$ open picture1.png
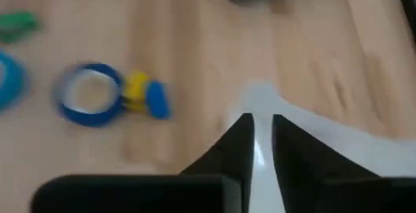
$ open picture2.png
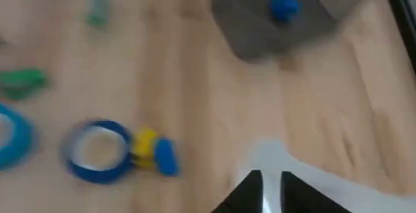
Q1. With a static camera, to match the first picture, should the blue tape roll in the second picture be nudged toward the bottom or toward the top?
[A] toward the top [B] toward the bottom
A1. A

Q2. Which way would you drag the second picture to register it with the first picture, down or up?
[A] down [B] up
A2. B

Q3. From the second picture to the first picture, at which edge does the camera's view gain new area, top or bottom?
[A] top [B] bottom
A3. B

